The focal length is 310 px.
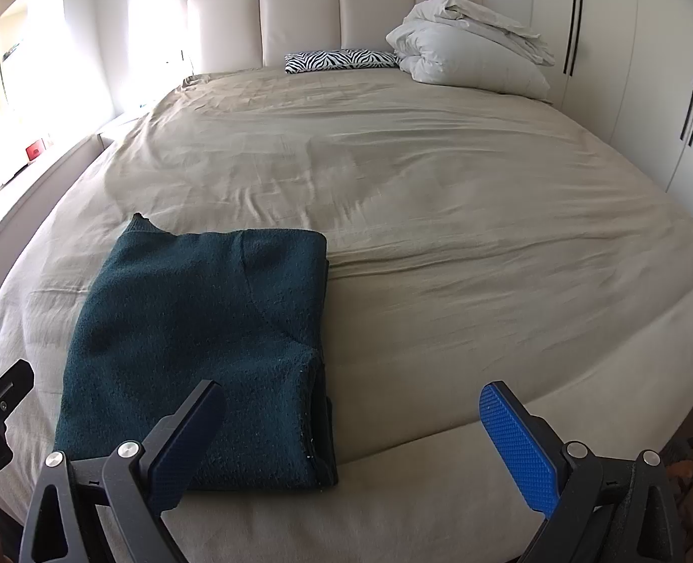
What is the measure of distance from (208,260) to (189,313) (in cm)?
7.8

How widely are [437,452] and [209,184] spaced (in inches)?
21.88

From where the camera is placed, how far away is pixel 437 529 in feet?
0.58

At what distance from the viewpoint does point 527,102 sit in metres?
1.03

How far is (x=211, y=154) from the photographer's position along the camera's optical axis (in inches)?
24.82

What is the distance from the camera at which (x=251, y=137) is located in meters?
0.68

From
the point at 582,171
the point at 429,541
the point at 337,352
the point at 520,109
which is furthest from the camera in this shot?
the point at 520,109

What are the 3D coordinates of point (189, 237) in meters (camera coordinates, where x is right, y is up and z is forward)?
(-0.209, 0.061, 0.375)

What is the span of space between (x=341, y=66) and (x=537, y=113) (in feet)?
3.51

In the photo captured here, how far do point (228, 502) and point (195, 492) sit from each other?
31 millimetres

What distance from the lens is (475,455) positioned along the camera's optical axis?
0.711 feet

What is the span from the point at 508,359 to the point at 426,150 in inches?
18.96

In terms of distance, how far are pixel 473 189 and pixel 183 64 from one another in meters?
2.28

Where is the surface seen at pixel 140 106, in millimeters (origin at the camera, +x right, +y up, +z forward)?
(-1544, 1322, 1677)

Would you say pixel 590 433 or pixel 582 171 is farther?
pixel 582 171

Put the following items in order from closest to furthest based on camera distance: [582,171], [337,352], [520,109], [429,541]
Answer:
[429,541] → [337,352] → [582,171] → [520,109]

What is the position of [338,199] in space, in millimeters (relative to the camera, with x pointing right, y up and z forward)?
(-13, 126, 471)

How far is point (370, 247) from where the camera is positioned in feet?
1.28

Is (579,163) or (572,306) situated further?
(579,163)

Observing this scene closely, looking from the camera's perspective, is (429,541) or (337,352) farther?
(337,352)

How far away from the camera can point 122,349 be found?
24.0 cm

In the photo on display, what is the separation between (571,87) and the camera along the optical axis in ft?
4.55

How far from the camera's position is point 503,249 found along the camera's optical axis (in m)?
0.39
